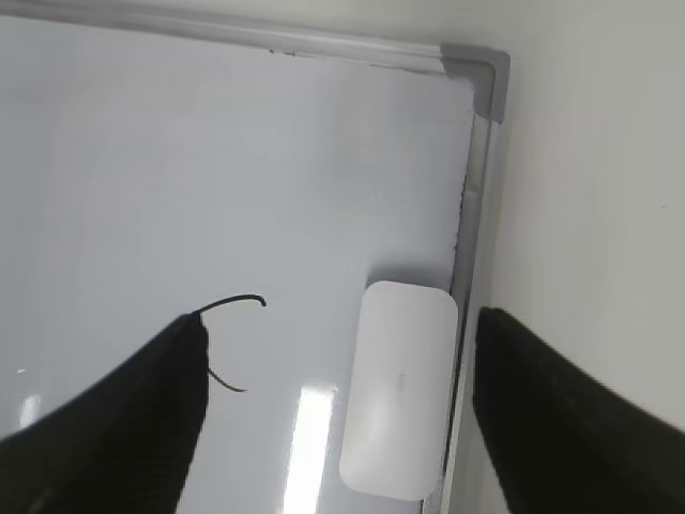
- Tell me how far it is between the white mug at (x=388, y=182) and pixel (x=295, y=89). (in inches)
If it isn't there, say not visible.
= not visible
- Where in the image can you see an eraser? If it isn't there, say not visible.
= (x=401, y=384)
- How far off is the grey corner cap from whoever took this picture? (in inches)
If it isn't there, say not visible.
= 14.4
